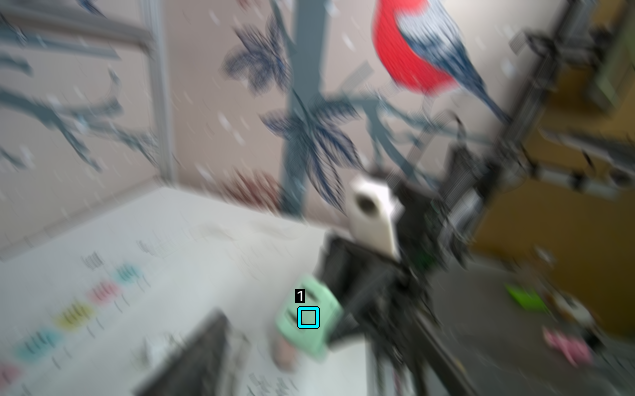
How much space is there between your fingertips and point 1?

6.3 cm.

